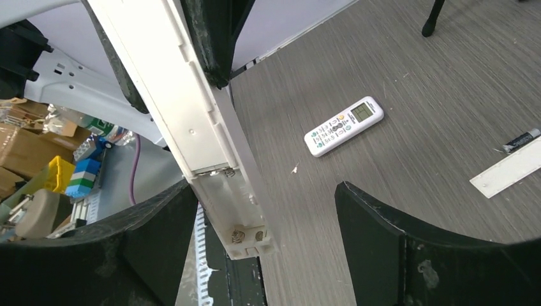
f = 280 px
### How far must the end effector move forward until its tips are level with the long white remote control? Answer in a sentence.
Only counting the approach direction, the long white remote control is forward of the fingertip plane by 251 millimeters.

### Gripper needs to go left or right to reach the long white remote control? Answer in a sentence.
With respect to the fingers, the long white remote control is located on the right.

